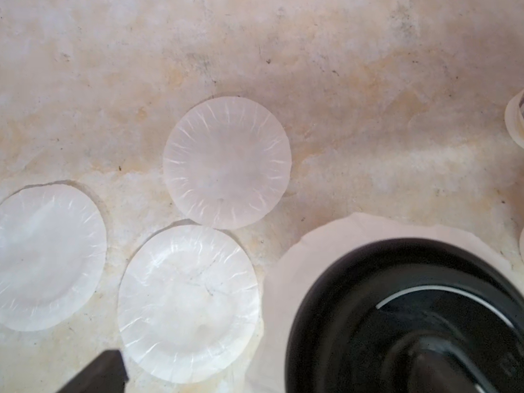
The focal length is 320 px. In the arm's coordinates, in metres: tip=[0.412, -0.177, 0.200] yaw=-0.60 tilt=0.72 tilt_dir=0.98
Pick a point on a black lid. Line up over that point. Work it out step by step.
Black lid: pixel (354, 332)
Spot straight below the gripper: (264, 353)
Error right in the picture: about 0.028 m
Error up in the picture: about 0.009 m
Picture right, in the arm's axes = (cos(yaw), sin(yaw)) = (cos(-0.60), sin(-0.60)) = (0.825, -0.565)
Picture up, in the arm's axes = (-sin(yaw), cos(yaw)) = (0.565, 0.825)
Move = error right * picture right + error up * picture up = 0.028 * (0.825, -0.565) + 0.009 * (0.565, 0.825) = (0.028, -0.008) m
Target = tip + move = (0.412, -0.177) + (0.028, -0.008) = (0.440, -0.185) m
Distance to move = sqrt(0.028^2 + (-0.008)^2) = 0.029 m
Lined up before moving (within 0.02 m)? 0.029 >= 0.02, so no
